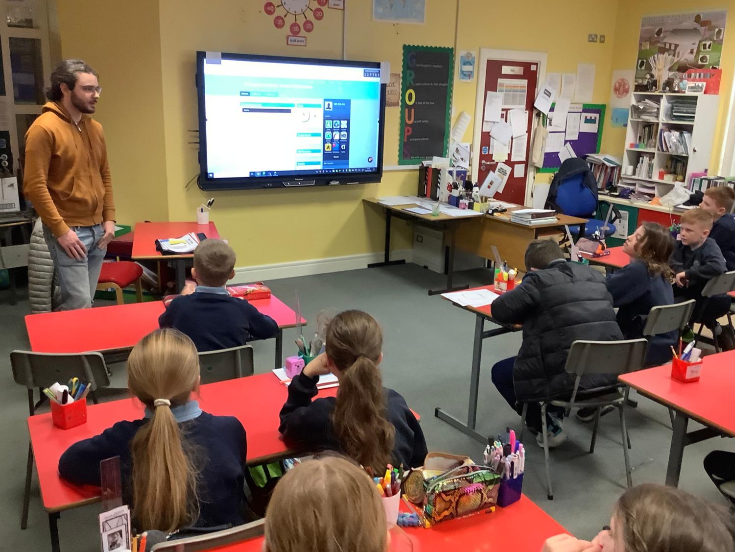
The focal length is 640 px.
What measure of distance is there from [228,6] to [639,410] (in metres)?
4.30

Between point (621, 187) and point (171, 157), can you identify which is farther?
point (621, 187)

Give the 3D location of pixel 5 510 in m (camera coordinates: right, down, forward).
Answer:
(-1.48, 0.96, 2.62)

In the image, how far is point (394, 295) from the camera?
560 centimetres

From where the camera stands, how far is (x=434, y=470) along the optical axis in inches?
67.2

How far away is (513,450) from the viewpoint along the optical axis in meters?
1.72

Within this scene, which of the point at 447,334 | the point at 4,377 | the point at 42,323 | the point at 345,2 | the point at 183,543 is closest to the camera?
the point at 183,543

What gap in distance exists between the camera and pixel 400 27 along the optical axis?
19.6 ft

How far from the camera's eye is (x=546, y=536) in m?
1.58

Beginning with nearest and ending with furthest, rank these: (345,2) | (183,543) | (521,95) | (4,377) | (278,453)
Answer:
(183,543), (278,453), (4,377), (345,2), (521,95)

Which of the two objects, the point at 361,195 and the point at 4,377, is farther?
the point at 361,195

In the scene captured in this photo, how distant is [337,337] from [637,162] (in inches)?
256

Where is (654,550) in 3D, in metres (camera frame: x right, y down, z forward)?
(0.46, 0.44, 1.02)

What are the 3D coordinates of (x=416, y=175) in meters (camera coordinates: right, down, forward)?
(0.51, -1.03, 6.54)

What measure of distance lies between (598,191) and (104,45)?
5.16m

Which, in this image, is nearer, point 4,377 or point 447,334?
point 4,377

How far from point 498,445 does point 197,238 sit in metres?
3.13

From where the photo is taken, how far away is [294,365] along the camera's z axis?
239cm

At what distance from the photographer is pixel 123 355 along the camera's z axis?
332 cm

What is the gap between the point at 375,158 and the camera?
6.10m

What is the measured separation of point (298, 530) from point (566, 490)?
2238 millimetres

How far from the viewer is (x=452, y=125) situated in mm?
6556

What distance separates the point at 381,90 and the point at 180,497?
4942 mm
